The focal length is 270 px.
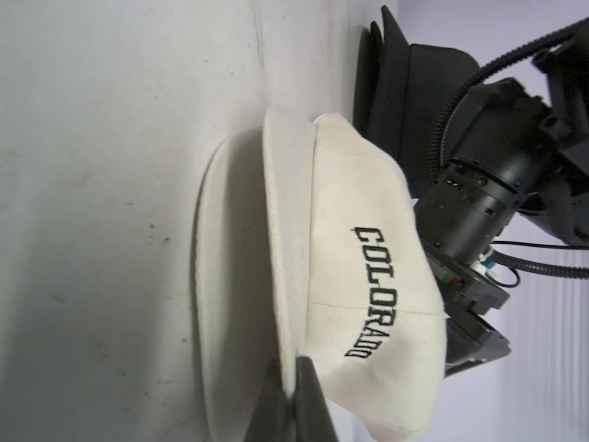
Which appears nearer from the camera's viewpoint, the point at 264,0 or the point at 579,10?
the point at 264,0

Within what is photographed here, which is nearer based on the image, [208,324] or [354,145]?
[208,324]

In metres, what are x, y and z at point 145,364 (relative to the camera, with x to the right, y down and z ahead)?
(-0.056, 0.050, 0.103)

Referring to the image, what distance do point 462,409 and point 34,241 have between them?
1.809 ft

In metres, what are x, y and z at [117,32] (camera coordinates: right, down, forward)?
(-0.054, -0.053, 0.081)

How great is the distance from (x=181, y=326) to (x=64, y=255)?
2.18 inches

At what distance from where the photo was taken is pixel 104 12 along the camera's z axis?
0.254ft

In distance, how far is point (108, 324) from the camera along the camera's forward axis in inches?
3.50

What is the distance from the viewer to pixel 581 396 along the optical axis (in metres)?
0.378

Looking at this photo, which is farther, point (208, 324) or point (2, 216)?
point (208, 324)

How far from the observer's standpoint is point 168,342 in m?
0.111

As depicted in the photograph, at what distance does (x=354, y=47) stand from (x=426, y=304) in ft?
0.883

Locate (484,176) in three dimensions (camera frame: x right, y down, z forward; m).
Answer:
(0.131, -0.029, 0.194)

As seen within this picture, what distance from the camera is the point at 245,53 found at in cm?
13.6

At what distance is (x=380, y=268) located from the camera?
0.518ft

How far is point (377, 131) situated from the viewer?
0.986 feet

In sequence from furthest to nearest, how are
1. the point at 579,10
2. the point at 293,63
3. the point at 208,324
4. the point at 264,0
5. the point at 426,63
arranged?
the point at 579,10
the point at 426,63
the point at 293,63
the point at 264,0
the point at 208,324

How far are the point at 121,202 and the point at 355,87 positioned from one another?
297 millimetres

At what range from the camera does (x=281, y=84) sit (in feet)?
0.569

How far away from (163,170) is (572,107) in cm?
22.1

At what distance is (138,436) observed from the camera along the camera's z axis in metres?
0.103

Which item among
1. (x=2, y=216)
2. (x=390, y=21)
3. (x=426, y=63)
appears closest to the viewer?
(x=2, y=216)

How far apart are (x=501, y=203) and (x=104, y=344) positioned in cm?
23.5
